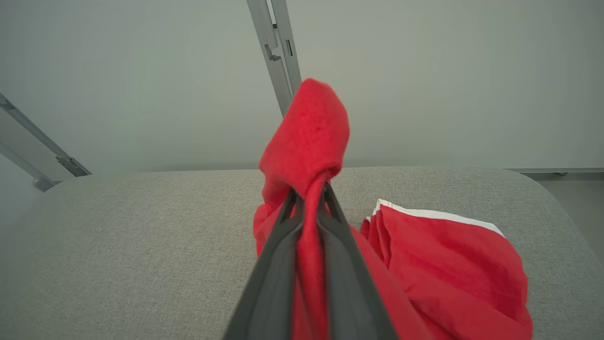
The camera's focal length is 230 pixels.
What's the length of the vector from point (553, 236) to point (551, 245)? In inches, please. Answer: Best guess: 0.6in.
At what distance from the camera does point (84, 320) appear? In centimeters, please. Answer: I'd say 24.6cm.
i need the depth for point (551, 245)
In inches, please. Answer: 9.6in or so.
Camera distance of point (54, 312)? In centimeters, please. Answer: Maybe 26.5cm.
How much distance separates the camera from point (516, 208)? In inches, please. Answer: Roughly 10.9in.
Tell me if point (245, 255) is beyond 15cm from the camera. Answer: Yes
